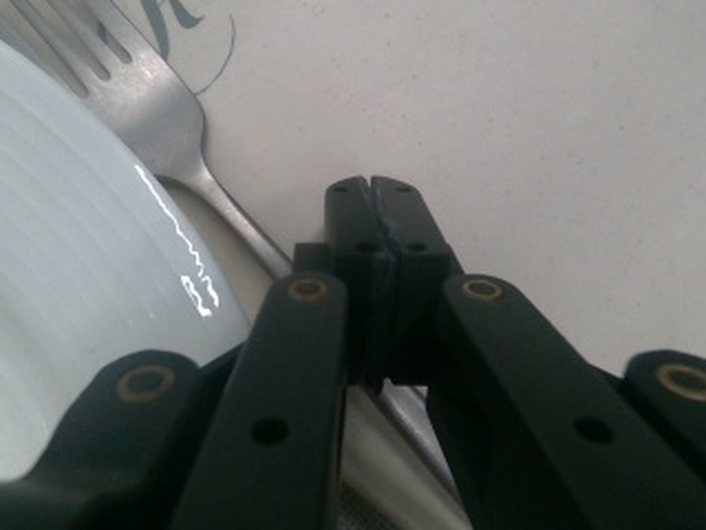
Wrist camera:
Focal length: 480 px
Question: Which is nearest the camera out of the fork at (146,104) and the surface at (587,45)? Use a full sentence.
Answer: Between the fork at (146,104) and the surface at (587,45), the one more in the foreground is the fork at (146,104).

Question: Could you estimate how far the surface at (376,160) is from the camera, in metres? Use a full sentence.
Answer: Seen from the camera, the surface at (376,160) lies at a depth of 0.114 metres.

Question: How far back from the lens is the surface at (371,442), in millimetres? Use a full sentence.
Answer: The estimated depth of the surface at (371,442) from the camera is 108 millimetres.

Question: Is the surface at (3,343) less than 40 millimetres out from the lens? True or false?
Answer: False.

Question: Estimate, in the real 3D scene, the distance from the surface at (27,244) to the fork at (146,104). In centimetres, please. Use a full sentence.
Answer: The actual distance between the surface at (27,244) and the fork at (146,104) is close to 4.4 centimetres.

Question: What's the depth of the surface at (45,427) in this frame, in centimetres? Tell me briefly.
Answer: The surface at (45,427) is at a depth of 9.0 centimetres.

